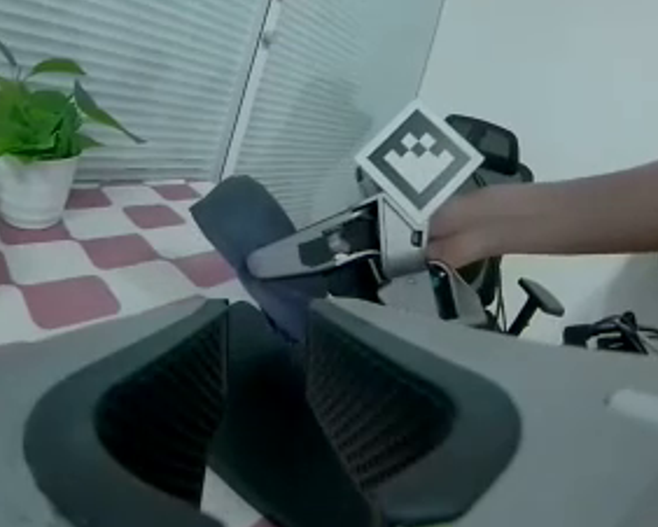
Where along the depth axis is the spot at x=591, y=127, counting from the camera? 133.4 cm.
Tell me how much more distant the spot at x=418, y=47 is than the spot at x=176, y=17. 86.9 cm.
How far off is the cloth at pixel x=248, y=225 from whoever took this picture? 29.5 cm.
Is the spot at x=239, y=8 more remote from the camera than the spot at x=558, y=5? No.
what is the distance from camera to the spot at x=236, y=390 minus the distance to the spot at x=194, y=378 18.6 cm.
